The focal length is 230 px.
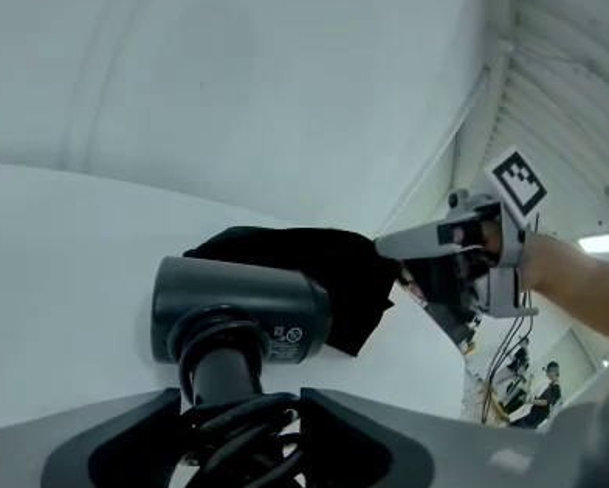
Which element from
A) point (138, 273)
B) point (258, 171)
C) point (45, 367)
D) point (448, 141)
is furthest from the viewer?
point (448, 141)

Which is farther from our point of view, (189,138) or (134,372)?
(189,138)

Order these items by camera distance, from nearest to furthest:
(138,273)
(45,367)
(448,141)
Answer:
(45,367)
(138,273)
(448,141)

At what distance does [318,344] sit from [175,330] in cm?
9.7

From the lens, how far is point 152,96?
327 millimetres

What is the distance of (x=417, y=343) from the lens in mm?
474

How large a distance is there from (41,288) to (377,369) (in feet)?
1.313

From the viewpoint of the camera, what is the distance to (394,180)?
153.1 cm

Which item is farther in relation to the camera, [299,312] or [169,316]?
[299,312]

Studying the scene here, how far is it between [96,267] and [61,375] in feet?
0.362

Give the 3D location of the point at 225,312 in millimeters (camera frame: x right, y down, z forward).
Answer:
(-43, 38, 121)

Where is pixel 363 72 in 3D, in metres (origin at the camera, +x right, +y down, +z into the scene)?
(0.204, -0.535, 0.679)

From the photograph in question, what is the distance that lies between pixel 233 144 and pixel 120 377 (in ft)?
1.718

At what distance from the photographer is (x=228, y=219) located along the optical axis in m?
0.438

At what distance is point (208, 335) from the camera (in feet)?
0.352

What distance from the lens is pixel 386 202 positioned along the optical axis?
1.696 metres

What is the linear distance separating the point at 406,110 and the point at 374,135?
0.279 meters

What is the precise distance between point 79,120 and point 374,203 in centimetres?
148.3

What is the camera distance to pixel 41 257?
4.79 inches

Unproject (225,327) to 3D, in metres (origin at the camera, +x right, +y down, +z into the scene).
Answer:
(-0.041, 0.044, 0.113)

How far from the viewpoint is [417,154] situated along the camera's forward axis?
156.7 cm

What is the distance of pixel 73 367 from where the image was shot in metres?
0.087

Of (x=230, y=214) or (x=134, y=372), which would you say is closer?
(x=134, y=372)
